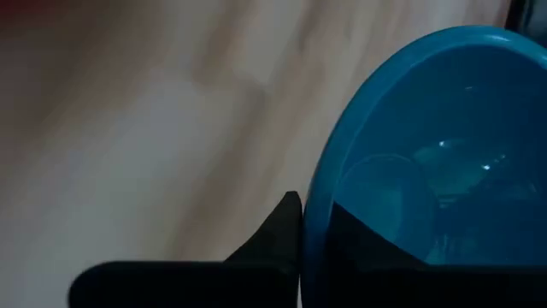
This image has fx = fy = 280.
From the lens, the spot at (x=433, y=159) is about 13.0 cm away.
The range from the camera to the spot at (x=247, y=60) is 24.6 cm.
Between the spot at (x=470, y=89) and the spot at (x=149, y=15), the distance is 23.2 cm.
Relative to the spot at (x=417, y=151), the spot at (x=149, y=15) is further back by 9.9 cm.
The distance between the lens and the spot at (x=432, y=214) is 13.1 cm.
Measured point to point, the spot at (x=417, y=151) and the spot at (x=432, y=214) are 3.2 cm apart.
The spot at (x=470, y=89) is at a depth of 11.4 cm.
